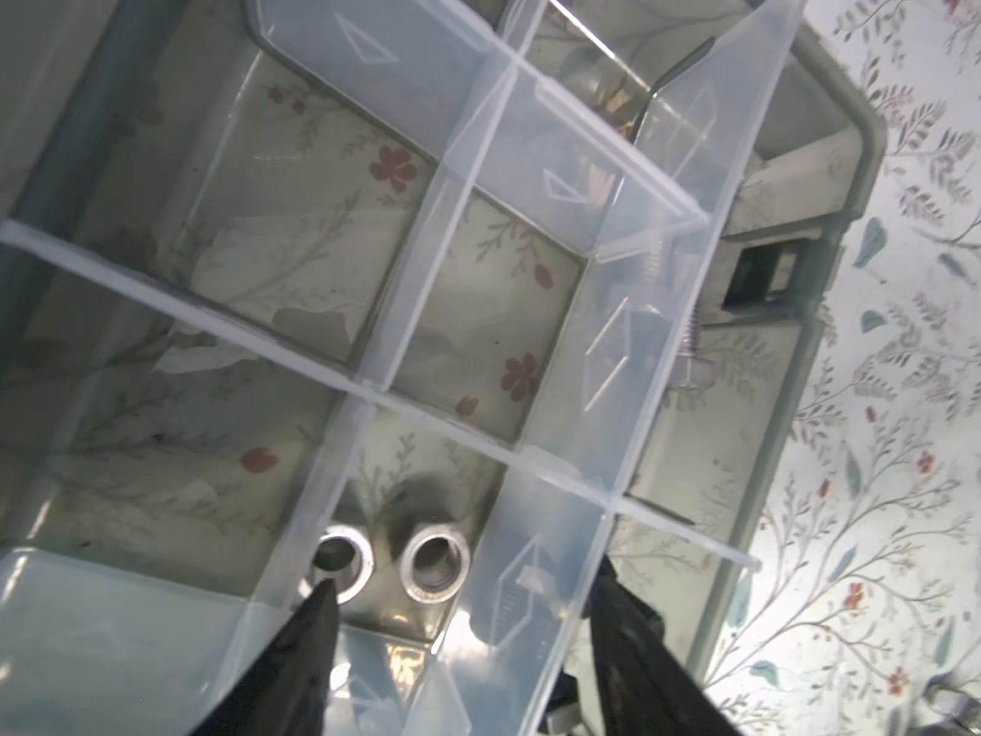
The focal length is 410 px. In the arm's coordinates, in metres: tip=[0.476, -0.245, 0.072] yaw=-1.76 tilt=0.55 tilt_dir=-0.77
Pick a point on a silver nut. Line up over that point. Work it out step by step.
Silver nut: at (346, 563)
Spot straight below the gripper: (416, 532)
Gap right in the picture ≈ -0.022 m
Gap up in the picture ≈ -0.007 m
Picture right, in the arm's axes = (cos(yaw), sin(yaw)) = (cos(-1.76), sin(-1.76)) = (-0.188, -0.982)
Picture up, in the arm's axes = (-sin(yaw), cos(yaw)) = (0.982, -0.188)
Move = gap right · picture right + gap up · picture up = -0.022 · (-0.188, -0.982) + (-0.007) · (0.982, -0.188) = (-0.003, 0.023) m
Goal = tip + move = (0.476, -0.245) + (-0.003, 0.023) = (0.473, -0.222) m
Length of the move = √((-0.003)² + 0.023²) = 0.023 m
Lined up before moving (within 0.02 m)? 0.023 ≥ 0.02, so no
